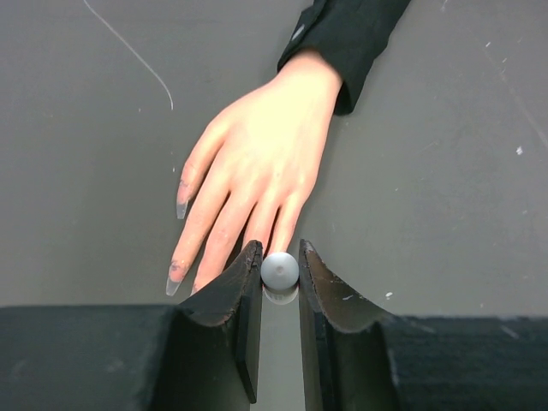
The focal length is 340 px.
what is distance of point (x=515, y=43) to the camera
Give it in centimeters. roughly 29.9 cm
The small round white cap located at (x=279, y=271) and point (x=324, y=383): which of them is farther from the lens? the small round white cap located at (x=279, y=271)
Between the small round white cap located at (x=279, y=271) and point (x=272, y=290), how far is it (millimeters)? roughly 8 mm
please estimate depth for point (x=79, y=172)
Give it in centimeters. roughly 26.1 cm
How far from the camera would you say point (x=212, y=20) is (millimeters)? roughly 311 mm
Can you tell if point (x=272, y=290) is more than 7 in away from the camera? no
